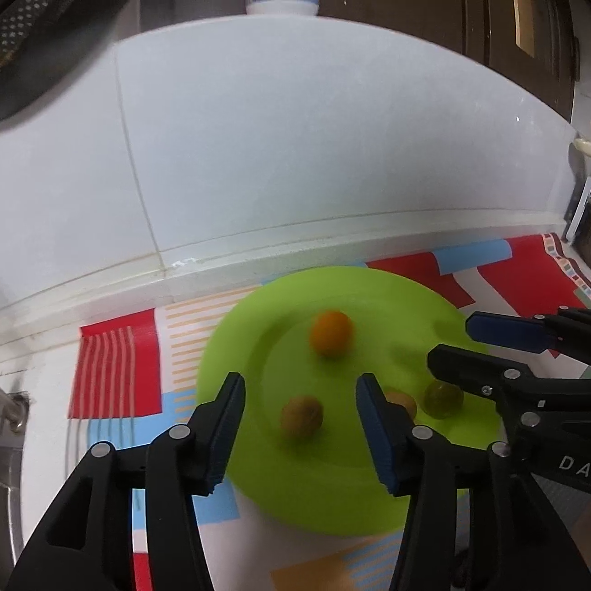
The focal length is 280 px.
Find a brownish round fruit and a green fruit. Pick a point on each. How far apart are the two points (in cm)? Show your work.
Brownish round fruit: pixel (302, 415), depth ≈ 15.0 cm
Green fruit: pixel (443, 398), depth ≈ 15.3 cm
Difference in the image plane ≈ 8.9 cm
Depth difference = 15.3 - 15.0 = 0.3 cm
Distance = √(difference in the image plane² + depth difference²) = √(8.9² + 0.3²) = 8.9 cm
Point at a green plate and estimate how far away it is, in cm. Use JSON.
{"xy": [320, 483], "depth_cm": 13.4}
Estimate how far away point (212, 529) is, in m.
0.119
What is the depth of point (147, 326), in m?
0.218
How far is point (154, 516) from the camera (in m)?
0.043
